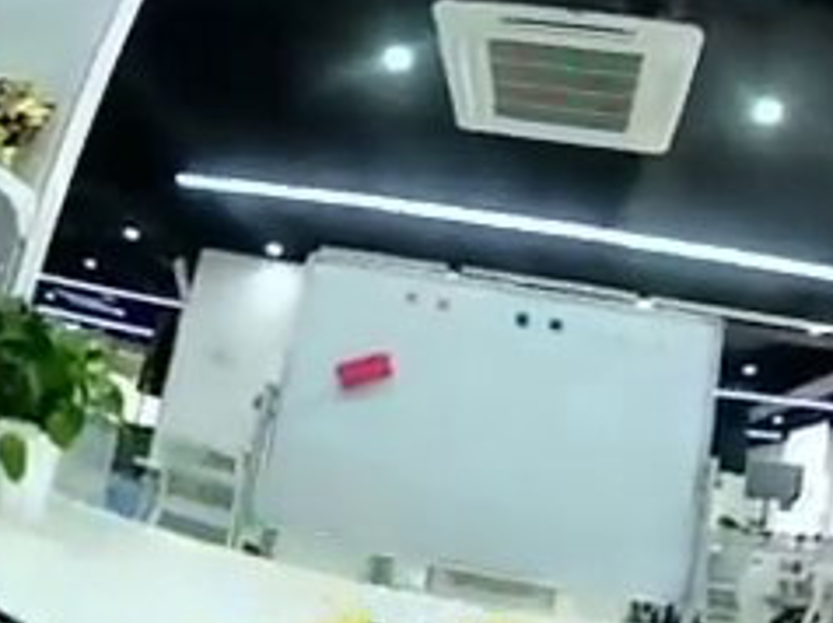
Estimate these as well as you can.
If the camera wanted to lean toward the potted plant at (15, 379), which way would it lean, left or right?
Answer: left
On a centred gripper, which side is a bumper pad against the potted plant least needed, left or right?
Answer: right
